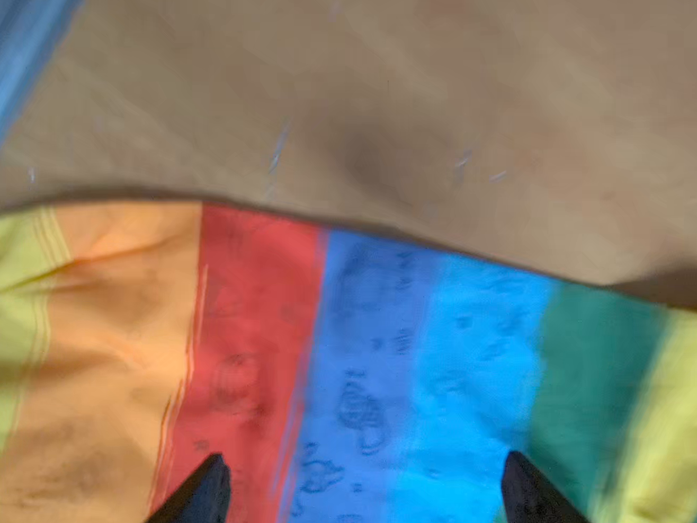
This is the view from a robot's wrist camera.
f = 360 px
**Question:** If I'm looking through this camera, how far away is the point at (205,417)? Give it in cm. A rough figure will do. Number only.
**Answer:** 16

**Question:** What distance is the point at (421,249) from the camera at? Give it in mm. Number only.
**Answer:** 170

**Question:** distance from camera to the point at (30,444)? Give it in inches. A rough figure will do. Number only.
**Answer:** 6

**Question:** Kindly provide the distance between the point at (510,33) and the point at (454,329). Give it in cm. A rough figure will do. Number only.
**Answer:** 14

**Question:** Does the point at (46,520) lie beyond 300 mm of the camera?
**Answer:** no

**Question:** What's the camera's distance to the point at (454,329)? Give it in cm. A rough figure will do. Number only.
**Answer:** 17

